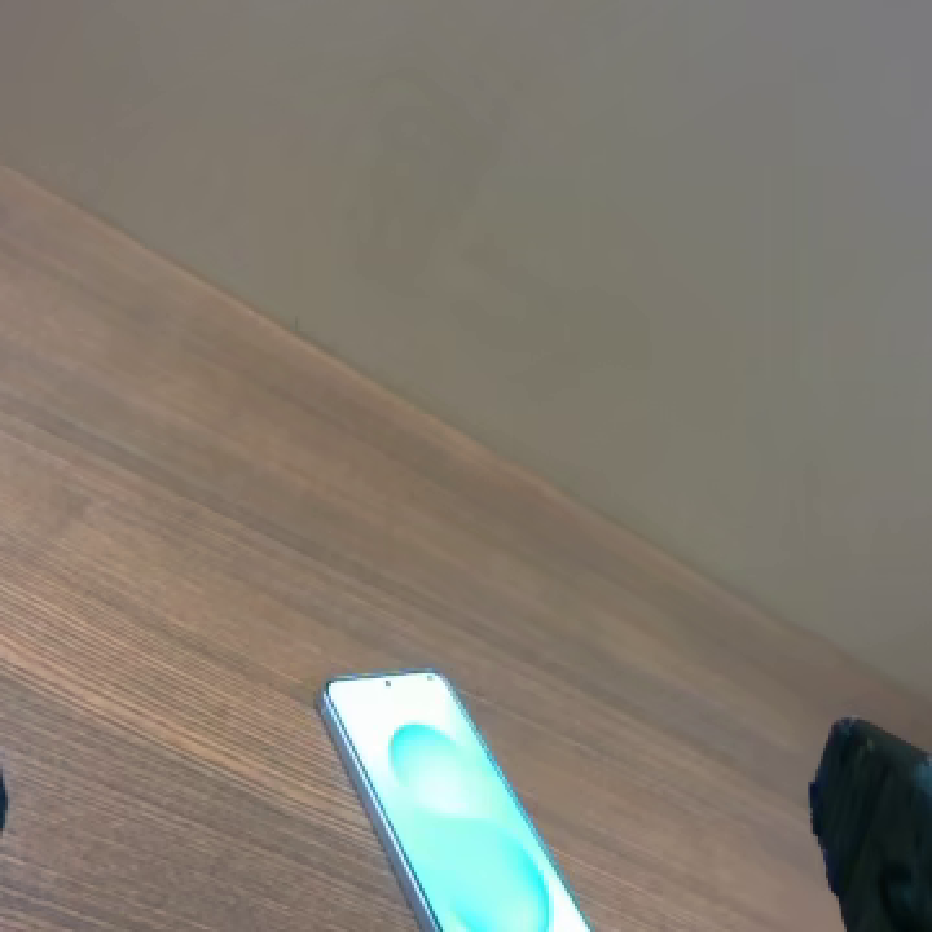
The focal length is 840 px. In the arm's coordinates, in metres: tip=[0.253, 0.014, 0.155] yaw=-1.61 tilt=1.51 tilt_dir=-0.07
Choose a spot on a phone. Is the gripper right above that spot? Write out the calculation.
Phone: pixel (475, 868)
Where the gripper would land: below the picture
Offset right in the picture ≈ 0.129 m
Offset up in the picture ≈ 0.131 m
Picture right, in the arm's axes = (cos(yaw), sin(yaw)) = (cos(-1.61), sin(-1.61)) = (-0.039, -0.999)
Picture up, in the arm's axes = (-sin(yaw), cos(yaw)) = (0.999, -0.039)
Move = offset right · picture right + offset up · picture up = 0.129 · (-0.039, -0.999) + 0.131 · (0.999, -0.039) = (0.126, -0.134) m
Target = tip + move = (0.253, 0.014) + (0.126, -0.134) = (0.379, -0.120) m
Length of the move = √(0.126² + (-0.134)²) = 0.184 m
Lined up (within 0.02 m)? 0.184 ≥ 0.02, so no
